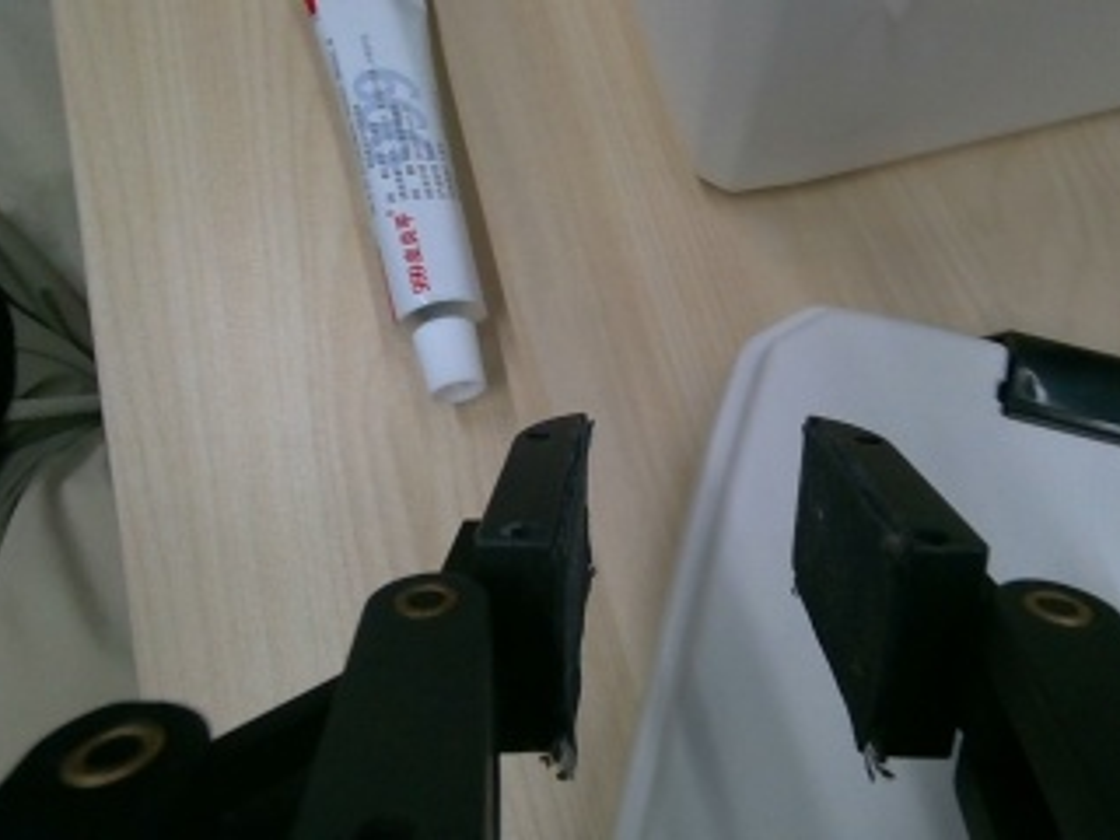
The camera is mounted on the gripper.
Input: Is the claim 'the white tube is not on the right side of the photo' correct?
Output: yes
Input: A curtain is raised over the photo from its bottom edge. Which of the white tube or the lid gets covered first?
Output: the lid
